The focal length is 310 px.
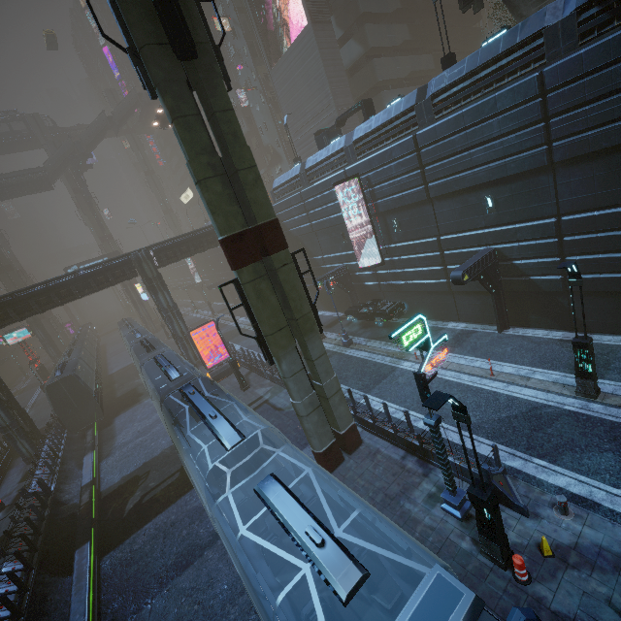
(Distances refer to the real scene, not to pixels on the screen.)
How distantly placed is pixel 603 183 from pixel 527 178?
2759mm

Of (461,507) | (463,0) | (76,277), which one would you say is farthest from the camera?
(76,277)

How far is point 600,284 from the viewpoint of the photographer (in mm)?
13961

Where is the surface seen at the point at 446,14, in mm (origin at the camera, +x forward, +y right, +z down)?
(38375, 16849, -36636)

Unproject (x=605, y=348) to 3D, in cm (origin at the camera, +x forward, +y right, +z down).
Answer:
(1392, 1325, 172)

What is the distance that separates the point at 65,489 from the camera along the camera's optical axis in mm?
19812

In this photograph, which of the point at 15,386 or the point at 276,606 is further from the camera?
the point at 15,386

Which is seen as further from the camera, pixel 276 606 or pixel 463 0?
pixel 463 0

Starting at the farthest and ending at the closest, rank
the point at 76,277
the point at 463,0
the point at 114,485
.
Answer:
the point at 76,277 → the point at 114,485 → the point at 463,0

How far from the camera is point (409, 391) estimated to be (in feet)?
52.4

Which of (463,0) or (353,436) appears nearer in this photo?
(353,436)

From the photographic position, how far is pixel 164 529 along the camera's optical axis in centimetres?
1470

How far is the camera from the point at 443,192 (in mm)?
17500

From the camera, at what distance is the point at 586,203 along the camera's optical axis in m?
13.2

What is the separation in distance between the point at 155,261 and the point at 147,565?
22.4m

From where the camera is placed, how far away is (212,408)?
34.2 ft

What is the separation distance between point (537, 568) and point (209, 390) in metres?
12.6

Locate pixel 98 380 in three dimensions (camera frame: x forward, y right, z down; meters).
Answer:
(34.16, -23.32, 7.74)

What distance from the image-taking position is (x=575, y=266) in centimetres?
1023

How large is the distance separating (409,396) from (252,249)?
10757 mm

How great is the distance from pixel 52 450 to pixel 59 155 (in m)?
49.5

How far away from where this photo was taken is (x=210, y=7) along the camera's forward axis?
46.6 metres

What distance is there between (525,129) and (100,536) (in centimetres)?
2798
